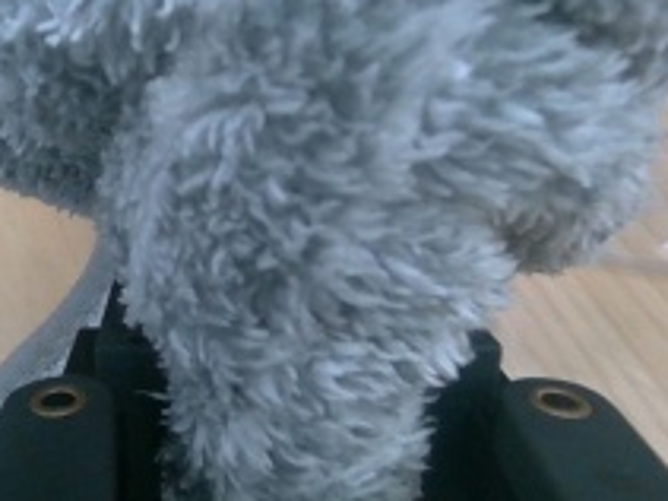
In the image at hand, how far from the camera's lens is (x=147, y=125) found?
69 mm

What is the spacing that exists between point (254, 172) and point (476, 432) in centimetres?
3.9

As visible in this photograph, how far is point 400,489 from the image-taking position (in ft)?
0.253

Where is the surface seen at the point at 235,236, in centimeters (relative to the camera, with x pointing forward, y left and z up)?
(6.6, 1.0, 0.1)

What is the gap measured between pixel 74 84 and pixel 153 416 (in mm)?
37

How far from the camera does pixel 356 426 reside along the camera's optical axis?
72mm

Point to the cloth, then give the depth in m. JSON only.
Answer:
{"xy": [327, 156], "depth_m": 0.064}

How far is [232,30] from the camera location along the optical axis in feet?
0.209

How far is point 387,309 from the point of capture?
69mm

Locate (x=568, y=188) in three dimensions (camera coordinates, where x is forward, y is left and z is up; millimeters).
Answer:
(69, -21, 6)

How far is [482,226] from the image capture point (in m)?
0.070

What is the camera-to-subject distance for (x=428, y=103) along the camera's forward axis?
64mm

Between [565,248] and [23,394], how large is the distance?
58 mm

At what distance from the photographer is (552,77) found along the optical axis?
6.5cm

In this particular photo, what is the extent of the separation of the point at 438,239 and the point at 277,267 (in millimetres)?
16
